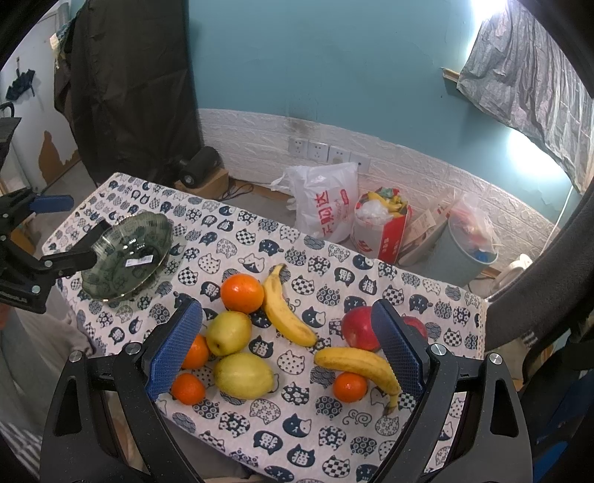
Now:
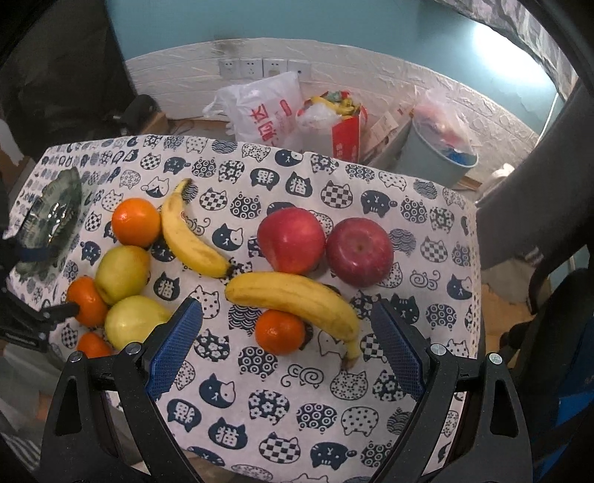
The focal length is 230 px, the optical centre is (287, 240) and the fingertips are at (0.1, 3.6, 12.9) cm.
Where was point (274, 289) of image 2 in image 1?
[355, 360]
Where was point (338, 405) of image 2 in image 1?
[378, 438]
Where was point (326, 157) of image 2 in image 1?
[389, 266]
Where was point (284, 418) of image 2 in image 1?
[342, 446]
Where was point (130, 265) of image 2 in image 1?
[242, 329]
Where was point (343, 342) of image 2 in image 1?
[388, 395]
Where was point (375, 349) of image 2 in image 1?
[406, 402]
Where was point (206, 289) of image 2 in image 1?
[295, 353]
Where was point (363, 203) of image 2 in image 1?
[410, 303]
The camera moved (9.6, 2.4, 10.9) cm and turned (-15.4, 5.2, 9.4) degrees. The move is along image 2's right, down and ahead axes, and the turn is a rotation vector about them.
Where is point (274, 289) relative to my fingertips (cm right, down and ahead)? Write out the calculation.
Match in image 1: (355, 360)
Lens distortion: too large to triangulate
Depth ~ 19.8 cm
Right of the camera = (x - centre x) * depth / focal length = (274 - 287) * 19.8 / 230 = -1.1 cm
Down from the camera = (y - centre y) * depth / focal length = (289 - 240) * 19.8 / 230 = 4.2 cm
Offset = (right, down, depth) - fingertips = (-1.1, 4.2, 19.8) - (0.1, 3.6, 12.9) = (-1.2, 0.6, 6.9) cm
Would the fingertips close on that exact spot? no
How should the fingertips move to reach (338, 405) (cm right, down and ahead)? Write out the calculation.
Match in image 1: (378, 438)
Lens distortion: too large to triangulate
Depth ~ 19.0 cm
Right of the camera ~ 5.3 cm
Down from the camera ~ 17.2 cm
Offset = (right, down, depth) - fingertips = (5.3, 17.2, 19.0) - (0.1, 3.6, 12.9) = (5.2, 13.6, 6.1) cm
Would the fingertips close on that exact spot? no
